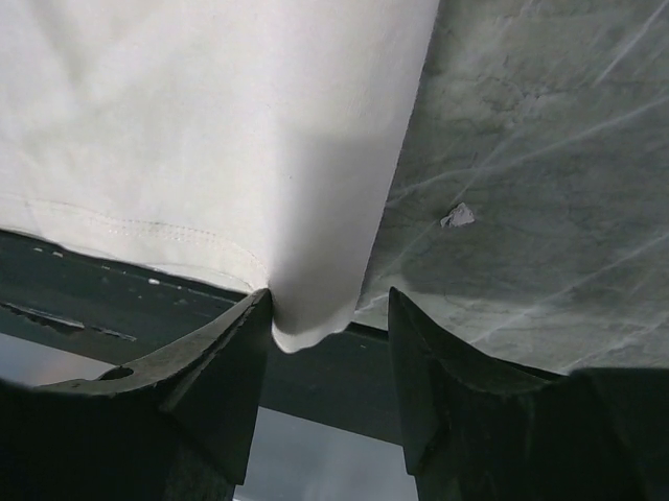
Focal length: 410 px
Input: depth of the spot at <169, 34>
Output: 10.3 centimetres
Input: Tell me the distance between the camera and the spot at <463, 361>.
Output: 8.3 centimetres
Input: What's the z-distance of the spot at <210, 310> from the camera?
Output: 20.4 centimetres
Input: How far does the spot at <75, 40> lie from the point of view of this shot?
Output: 11.0 centimetres
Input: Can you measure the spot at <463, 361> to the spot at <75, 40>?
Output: 12.8 centimetres
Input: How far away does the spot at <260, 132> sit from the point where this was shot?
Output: 11.6 centimetres
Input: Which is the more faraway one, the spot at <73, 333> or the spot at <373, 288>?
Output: The spot at <73, 333>
